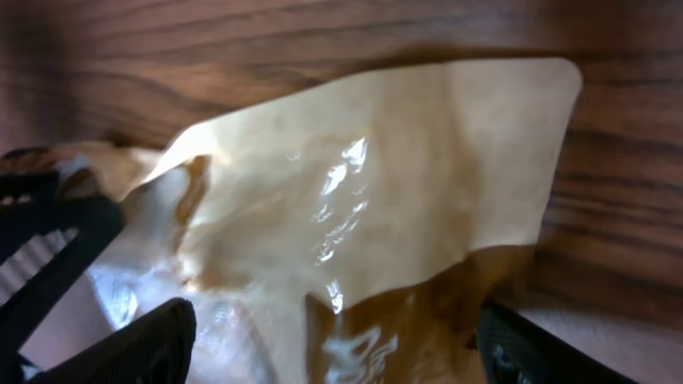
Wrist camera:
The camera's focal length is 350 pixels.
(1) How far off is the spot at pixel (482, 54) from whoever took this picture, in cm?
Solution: Approx. 7.5 cm
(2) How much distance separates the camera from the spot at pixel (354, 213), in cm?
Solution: Approx. 9.6 cm
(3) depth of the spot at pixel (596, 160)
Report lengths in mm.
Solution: Approx. 73 mm
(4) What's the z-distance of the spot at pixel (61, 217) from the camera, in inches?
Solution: Approx. 4.8 in
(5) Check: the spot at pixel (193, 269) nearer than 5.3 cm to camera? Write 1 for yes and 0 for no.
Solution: 0
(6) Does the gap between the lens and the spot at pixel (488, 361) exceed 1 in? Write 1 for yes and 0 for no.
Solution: 1
